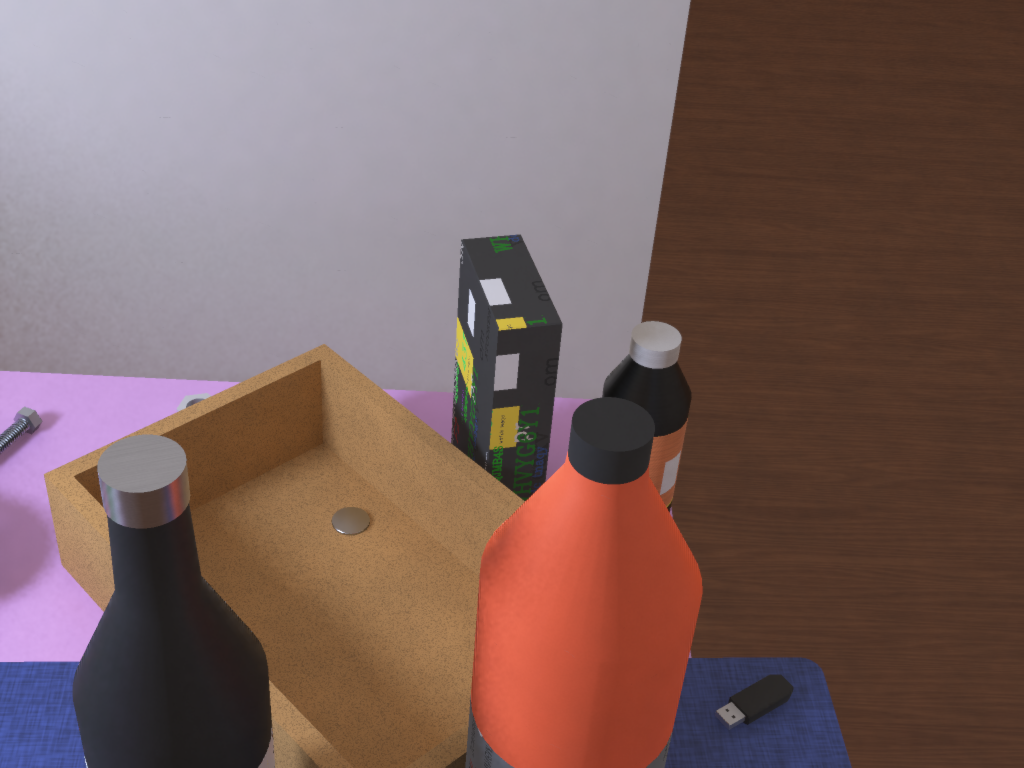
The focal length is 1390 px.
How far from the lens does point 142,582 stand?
49.7cm

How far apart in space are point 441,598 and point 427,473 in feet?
0.251

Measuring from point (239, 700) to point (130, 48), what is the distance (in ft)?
2.107

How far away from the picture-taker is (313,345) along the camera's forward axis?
3.949 ft

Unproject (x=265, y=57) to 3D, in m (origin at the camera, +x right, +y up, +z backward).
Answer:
(-0.184, 0.243, -1.035)

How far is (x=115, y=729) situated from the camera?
1.718ft

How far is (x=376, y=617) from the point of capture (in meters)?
0.824

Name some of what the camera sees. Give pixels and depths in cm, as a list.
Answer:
- plug (755, 701): 78.7 cm
- bottle (585, 611): 51.0 cm

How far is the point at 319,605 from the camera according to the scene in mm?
829

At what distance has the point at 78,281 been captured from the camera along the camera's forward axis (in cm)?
116.1

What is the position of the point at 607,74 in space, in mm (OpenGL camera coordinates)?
(72, 233, -1044)

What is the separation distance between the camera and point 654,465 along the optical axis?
33.91 inches

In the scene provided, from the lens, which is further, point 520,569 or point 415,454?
point 415,454

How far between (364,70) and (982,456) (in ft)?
4.681

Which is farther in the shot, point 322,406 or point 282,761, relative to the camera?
point 322,406

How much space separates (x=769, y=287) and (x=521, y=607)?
201.6cm

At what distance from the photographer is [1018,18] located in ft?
11.392

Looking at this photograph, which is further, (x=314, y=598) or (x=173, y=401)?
(x=173, y=401)
